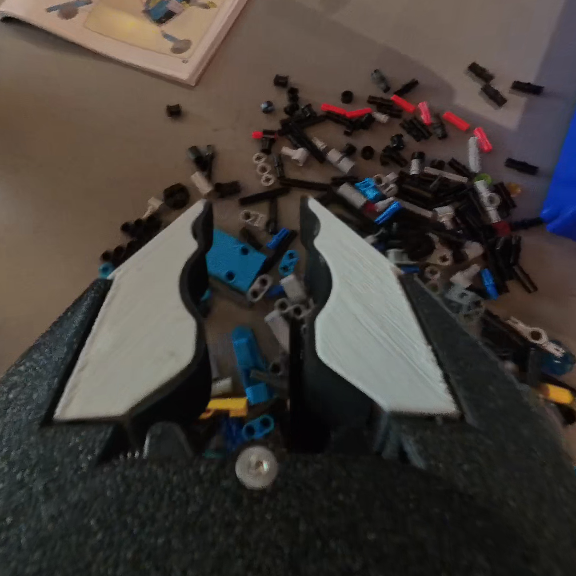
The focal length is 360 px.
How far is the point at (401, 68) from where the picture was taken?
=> About 0.223 meters.
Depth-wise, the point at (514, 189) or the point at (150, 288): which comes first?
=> The point at (150, 288).
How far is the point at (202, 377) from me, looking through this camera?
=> About 0.075 meters.
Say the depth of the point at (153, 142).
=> About 0.218 meters.
